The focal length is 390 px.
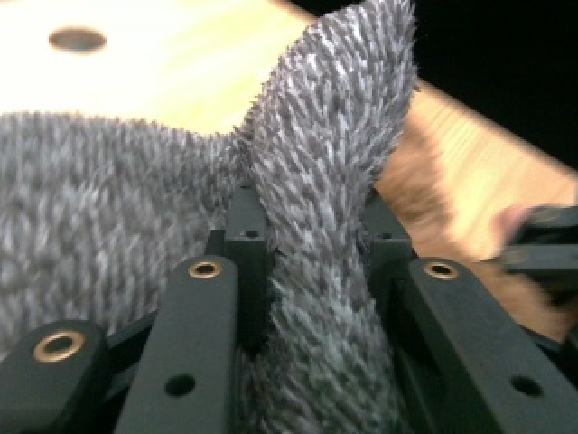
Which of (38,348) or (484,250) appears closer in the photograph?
(38,348)

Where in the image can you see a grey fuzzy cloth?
[76, 207]

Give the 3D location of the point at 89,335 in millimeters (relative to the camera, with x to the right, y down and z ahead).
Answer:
(-31, 18, 60)

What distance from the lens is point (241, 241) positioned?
0.082 m

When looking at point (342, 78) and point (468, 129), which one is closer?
point (342, 78)

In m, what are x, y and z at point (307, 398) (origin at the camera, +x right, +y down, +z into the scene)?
(0.003, 0.034, 0.073)

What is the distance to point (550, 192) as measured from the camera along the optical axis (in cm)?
36.6

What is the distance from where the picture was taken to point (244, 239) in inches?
3.24

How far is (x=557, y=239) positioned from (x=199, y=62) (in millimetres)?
328

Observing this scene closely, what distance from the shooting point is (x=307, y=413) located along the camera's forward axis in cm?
7.2

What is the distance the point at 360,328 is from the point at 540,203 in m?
0.348

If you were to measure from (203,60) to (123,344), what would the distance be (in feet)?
1.168

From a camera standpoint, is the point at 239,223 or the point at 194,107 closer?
the point at 239,223

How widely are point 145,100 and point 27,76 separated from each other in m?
0.093

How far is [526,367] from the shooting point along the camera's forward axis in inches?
2.01

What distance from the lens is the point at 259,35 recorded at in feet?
1.406

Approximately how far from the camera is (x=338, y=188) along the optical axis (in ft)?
0.295

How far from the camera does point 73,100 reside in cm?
30.0
